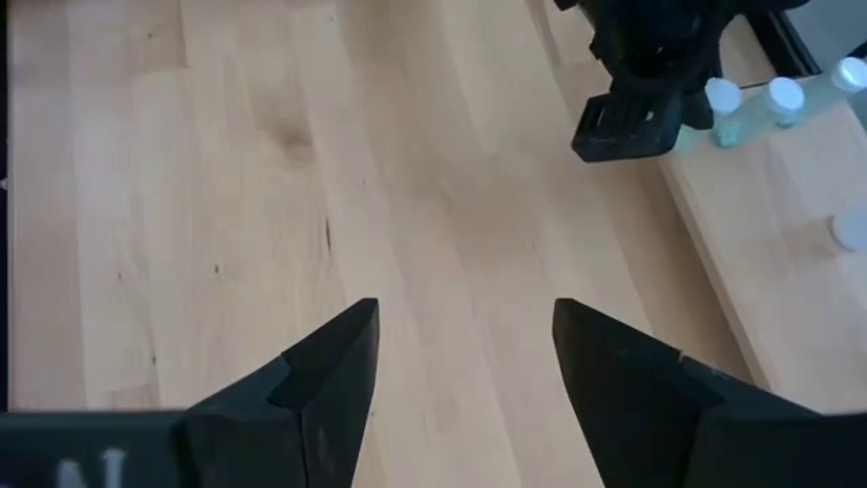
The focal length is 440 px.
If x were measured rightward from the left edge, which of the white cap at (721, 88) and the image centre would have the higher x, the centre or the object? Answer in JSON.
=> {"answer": "the object"}
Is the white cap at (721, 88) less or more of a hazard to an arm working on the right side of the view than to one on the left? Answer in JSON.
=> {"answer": "more"}
